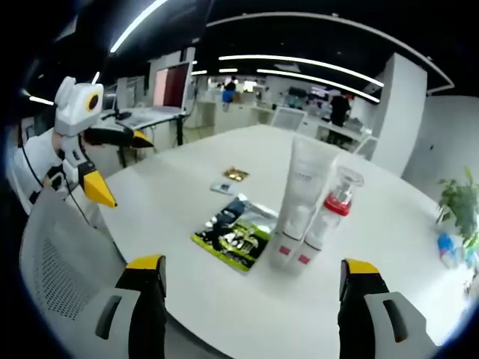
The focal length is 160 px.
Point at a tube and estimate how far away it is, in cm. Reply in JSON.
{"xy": [305, 194], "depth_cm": 19.9}
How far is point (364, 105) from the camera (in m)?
3.48
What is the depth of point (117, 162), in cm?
131.2
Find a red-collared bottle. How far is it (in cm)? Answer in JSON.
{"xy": [334, 206], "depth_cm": 17.6}
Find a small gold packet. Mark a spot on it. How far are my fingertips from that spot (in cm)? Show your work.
Where the fingertips would meet: at (262, 250), depth ≈ 12.8 cm
Small gold packet: at (236, 173), depth ≈ 46.9 cm
Ahead = object depth − fingertip depth = 46.9 − 12.8 = 34.1 cm
Right of the fingertips ≈ -4.8 cm
Down from the fingertips ≈ -9.3 cm
Straight-line distance = √(ahead² + right² + down²) = √(34.1² + (-4.8)² + (-9.3)²) = 35.7 cm
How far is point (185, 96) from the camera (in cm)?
55.3
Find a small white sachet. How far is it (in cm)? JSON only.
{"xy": [221, 188], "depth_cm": 39.7}
